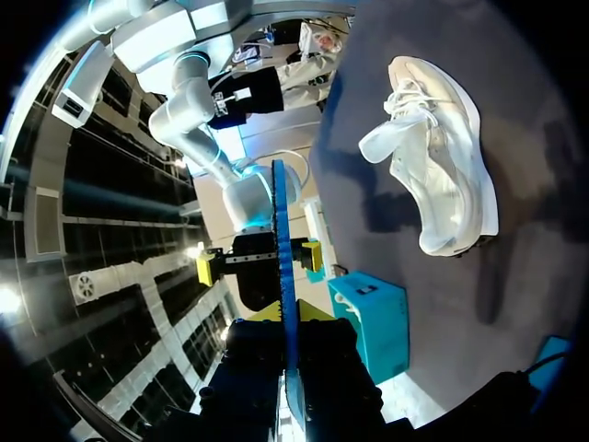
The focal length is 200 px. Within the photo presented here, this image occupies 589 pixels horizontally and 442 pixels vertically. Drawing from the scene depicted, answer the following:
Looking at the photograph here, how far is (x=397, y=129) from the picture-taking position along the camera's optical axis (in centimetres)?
14.7

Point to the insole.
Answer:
(281, 231)

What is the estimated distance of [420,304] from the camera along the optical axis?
1.188 feet

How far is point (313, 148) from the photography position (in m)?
0.930

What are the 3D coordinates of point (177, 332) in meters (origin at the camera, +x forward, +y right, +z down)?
(3.699, -2.899, 2.689)

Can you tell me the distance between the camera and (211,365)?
448.9 centimetres

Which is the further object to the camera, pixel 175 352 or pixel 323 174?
pixel 175 352

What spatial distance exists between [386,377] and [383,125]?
2.053ft

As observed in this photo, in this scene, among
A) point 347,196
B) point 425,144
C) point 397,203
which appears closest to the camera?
point 425,144

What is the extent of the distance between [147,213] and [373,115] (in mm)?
4971

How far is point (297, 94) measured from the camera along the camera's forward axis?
1.316 meters

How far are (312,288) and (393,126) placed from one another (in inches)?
100.42

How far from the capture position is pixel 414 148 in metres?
0.206

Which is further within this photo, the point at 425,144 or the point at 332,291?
the point at 332,291

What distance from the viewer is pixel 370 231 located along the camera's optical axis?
0.576m

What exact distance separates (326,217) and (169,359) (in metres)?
4.878

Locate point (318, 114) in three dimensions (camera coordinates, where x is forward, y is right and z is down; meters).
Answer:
(2.218, 0.336, -1.435)

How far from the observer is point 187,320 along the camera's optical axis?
426.9 centimetres
